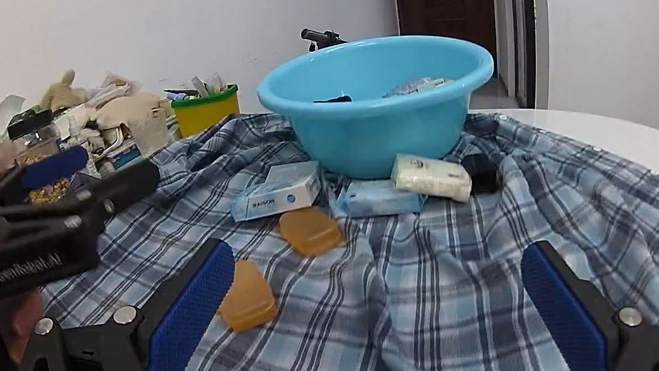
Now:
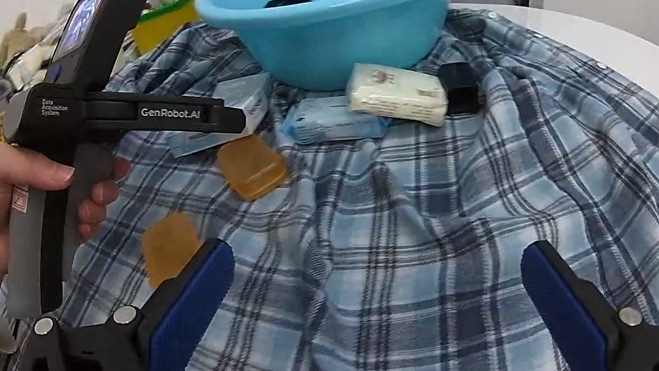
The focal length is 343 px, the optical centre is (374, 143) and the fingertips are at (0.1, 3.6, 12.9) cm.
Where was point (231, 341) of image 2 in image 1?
[299, 360]
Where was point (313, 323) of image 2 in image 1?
[382, 331]
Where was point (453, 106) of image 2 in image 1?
[475, 187]
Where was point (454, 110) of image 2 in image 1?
[476, 190]
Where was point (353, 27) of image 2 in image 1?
[393, 124]
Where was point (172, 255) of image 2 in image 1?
[239, 300]
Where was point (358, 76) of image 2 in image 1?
[400, 163]
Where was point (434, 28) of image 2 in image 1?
[456, 128]
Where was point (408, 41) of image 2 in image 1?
[437, 138]
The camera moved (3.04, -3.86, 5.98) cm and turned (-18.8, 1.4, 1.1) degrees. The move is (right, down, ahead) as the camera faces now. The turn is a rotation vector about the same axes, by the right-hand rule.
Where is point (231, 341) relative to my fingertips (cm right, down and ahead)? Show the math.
In image 1: (299, 360)
Lens distortion: significant, but it mostly cancels in the depth
Corrected for the turn = (299, 360) rotated by (18.8, -1.4, -1.1) degrees = (303, 227)
Disparity in y = 227 − 341 = -114 px
Pixels from centre = 227 − 143 = 84 px
Depth = (focal length × move down − pixels from centre × move ahead) ÷ disparity = (343 × (-3.86) − 84 × 5.98) ÷ (-114) = (-1323.98 − 502.32) ÷ (-114) = -1826.3 ÷ (-114) = 16.0 cm
Right of the camera ≈ -8.2 cm
Down from the camera ≈ 11.4 cm
Offset = (right, down, depth) − fingertips = (-8.2, 11.4, 16.0) − (0.1, 3.6, 12.9) = (-8.3, 7.8, 3.1) cm
If I closed now, would that point be between the fingertips? no
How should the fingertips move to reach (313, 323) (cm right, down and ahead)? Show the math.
In image 1: (382, 331)
Lens distortion: significant, but it mostly cancels in the depth
Corrected for the turn = (382, 331) rotated by (18.8, -1.4, -1.1) degrees = (375, 203)
Disparity in y = 203 − 323 = -120 px
Pixels from centre = 203 − 143 = 60 px
Depth = (focal length × move down − pixels from centre × move ahead) ÷ disparity = (343 × (-3.86) − 60 × 5.98) ÷ (-120) = (-1323.98 − 358.8) ÷ (-120) = -1682.78 ÷ (-120) = 14.0 cm
Right of the camera ≈ -2.8 cm
Down from the camera ≈ 8.3 cm
Offset = (right, down, depth) − fingertips = (-2.8, 8.3, 14.0) − (0.1, 3.6, 12.9) = (-2.9, 4.7, 1.1) cm
If I closed now, would that point be between the fingertips? no
